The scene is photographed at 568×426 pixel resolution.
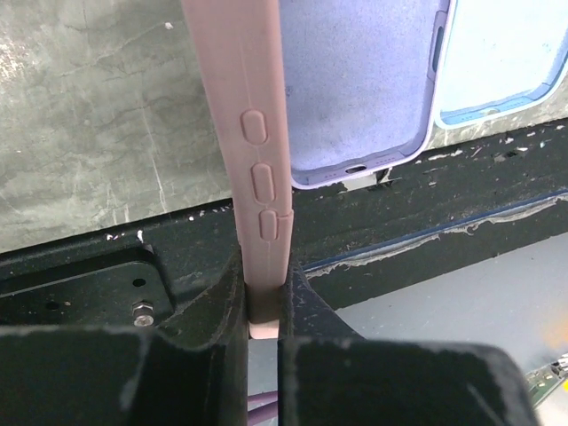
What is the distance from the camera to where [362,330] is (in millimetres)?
316

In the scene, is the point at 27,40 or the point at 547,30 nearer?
the point at 27,40

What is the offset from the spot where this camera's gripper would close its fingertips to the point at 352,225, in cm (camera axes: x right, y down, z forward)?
(4.6, -1.1, 8.0)

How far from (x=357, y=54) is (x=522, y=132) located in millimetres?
133

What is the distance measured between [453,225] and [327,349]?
0.842 ft

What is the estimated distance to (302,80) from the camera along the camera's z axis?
0.518 ft

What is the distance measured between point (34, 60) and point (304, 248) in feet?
0.52

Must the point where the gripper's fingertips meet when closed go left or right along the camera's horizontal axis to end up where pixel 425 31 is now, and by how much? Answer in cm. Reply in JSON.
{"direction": "right", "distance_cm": 6.5}

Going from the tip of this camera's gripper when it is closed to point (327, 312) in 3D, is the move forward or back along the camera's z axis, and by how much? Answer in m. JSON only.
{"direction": "back", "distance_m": 0.061}

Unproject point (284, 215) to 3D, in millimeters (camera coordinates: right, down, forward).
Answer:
(0, 1, 92)

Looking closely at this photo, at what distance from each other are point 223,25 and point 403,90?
0.14m

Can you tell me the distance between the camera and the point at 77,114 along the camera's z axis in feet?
0.46

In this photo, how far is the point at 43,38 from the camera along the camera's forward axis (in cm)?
12.2

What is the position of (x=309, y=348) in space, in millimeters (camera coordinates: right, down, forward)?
(2, 12, 33)

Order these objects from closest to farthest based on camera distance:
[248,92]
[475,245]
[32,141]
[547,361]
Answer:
1. [248,92]
2. [32,141]
3. [475,245]
4. [547,361]

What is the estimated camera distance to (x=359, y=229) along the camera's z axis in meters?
0.23

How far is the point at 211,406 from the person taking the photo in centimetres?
5.4

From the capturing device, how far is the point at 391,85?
0.17 metres

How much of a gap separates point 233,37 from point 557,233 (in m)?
0.36

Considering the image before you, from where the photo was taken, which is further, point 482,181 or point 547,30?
point 482,181

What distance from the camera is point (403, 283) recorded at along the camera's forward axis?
288 mm

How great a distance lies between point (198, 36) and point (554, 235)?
0.36 metres

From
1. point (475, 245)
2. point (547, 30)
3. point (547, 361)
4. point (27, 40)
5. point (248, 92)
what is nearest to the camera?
point (248, 92)

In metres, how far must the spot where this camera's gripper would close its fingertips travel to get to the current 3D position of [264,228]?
0.06

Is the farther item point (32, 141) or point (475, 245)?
point (475, 245)

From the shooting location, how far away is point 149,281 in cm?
19.4

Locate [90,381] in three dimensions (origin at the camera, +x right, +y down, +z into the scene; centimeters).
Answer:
(-1.6, 1.4, 3.2)
